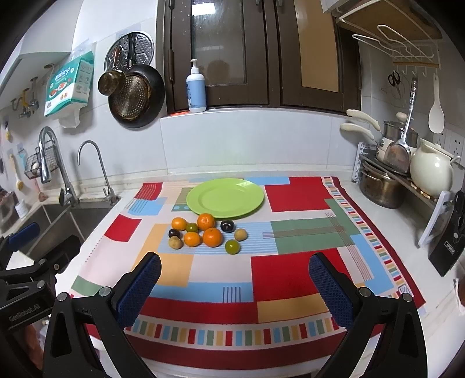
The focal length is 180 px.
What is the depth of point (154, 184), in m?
0.612
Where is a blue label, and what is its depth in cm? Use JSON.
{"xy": [196, 87], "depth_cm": 47.7}
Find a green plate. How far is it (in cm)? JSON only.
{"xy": [220, 197], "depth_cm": 53.2}
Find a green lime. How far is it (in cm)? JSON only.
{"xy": [231, 246], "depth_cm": 34.0}
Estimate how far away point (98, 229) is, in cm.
41.1
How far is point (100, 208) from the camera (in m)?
0.552
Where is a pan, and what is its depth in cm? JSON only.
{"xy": [138, 104], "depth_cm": 44.9}
